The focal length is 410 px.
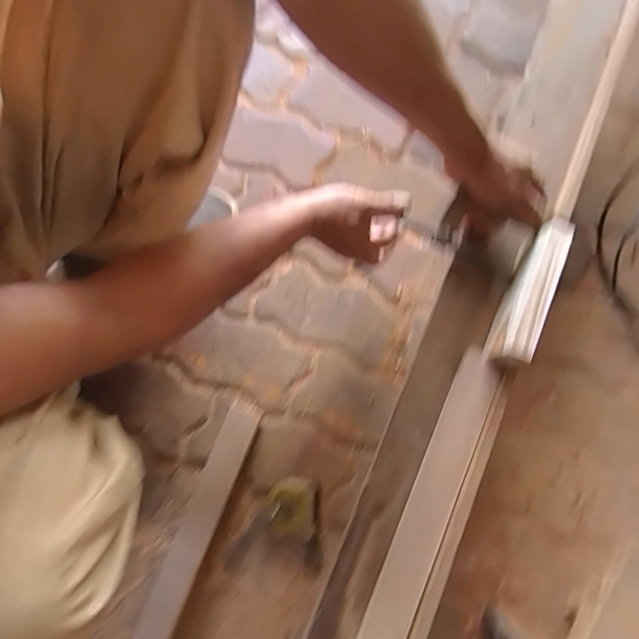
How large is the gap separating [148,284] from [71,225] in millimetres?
124

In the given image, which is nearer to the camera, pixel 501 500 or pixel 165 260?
pixel 165 260

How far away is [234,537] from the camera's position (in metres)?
0.548

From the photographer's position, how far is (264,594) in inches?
21.16

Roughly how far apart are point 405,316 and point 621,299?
1.072ft

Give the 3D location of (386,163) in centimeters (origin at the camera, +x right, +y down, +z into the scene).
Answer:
(10.8, -25.2, 66.9)

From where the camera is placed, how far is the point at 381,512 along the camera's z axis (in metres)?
0.448

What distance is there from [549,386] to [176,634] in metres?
0.625

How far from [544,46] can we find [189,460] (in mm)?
798

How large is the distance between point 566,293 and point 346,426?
394 millimetres

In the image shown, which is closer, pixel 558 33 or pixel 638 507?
pixel 638 507

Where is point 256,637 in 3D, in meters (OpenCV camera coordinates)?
(-0.084, 0.421, 0.534)

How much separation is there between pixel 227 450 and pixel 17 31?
48.9cm

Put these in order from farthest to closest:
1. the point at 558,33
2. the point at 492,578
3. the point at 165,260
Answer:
the point at 558,33
the point at 492,578
the point at 165,260

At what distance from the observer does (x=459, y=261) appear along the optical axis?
0.520 metres

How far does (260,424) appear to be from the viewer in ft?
1.938

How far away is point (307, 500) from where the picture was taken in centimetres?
55.0

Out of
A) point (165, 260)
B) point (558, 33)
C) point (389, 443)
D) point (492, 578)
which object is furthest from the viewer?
point (558, 33)

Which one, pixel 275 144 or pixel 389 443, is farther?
pixel 275 144

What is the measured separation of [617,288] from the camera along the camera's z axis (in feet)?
2.029

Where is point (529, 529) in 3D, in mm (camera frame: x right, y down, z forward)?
(290, 291, 556)

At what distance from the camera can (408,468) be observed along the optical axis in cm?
46.2

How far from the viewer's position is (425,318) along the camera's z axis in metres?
0.619
